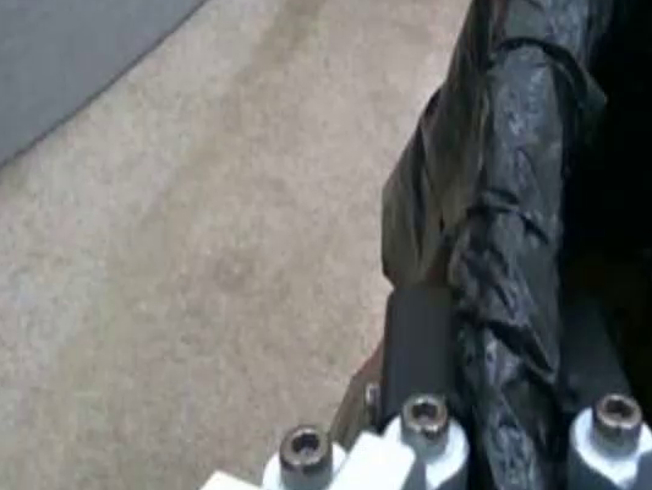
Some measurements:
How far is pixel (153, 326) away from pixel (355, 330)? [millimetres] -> 158 millimetres
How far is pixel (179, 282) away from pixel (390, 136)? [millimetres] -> 267 millimetres
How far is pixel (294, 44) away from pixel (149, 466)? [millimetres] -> 433 millimetres
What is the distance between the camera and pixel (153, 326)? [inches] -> 19.2 inches
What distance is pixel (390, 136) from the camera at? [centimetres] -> 66.4 centimetres
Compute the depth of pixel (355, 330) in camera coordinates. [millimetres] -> 508 millimetres
